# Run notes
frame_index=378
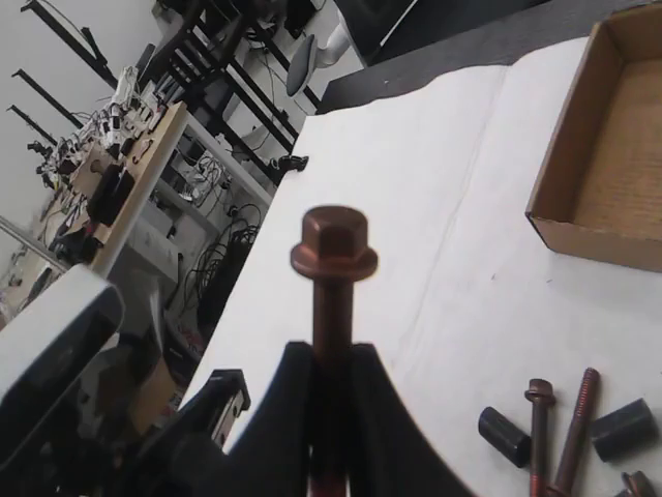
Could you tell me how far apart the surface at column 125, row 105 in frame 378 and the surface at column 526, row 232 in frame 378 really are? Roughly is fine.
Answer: 1243 mm
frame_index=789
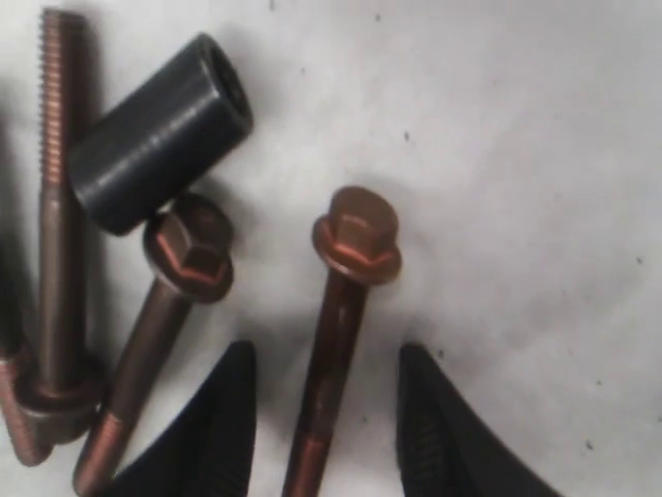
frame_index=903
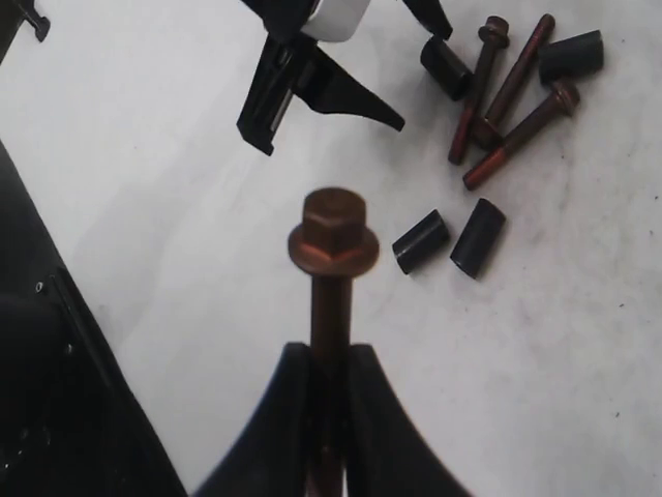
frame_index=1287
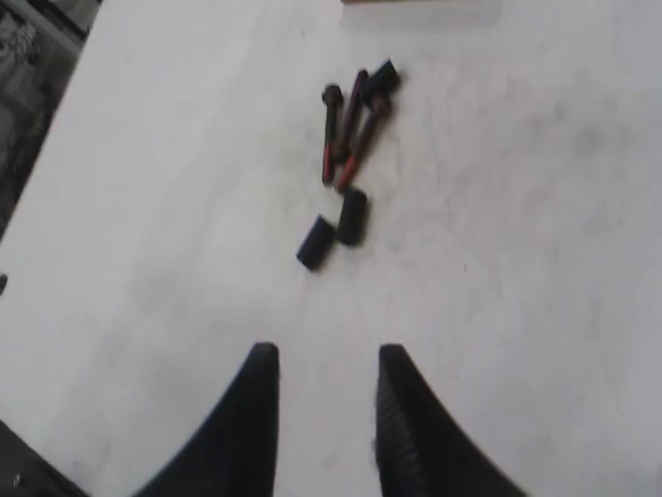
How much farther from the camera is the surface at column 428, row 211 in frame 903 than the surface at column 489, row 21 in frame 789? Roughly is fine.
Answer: 213 mm
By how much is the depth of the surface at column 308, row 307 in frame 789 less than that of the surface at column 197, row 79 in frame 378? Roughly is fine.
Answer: 1448 mm
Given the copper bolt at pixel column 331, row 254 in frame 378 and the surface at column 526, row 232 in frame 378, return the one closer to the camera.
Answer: The copper bolt at pixel column 331, row 254 in frame 378
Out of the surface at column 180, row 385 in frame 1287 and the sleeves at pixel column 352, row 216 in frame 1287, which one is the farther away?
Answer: The surface at column 180, row 385 in frame 1287
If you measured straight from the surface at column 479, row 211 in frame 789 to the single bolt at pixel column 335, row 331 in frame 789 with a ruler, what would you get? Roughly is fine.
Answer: 39 mm
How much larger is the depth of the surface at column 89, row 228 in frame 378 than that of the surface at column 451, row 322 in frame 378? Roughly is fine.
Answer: 808 mm
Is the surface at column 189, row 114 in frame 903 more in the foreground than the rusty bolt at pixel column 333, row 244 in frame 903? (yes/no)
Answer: No
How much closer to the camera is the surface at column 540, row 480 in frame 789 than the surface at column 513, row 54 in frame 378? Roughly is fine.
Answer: 425 mm
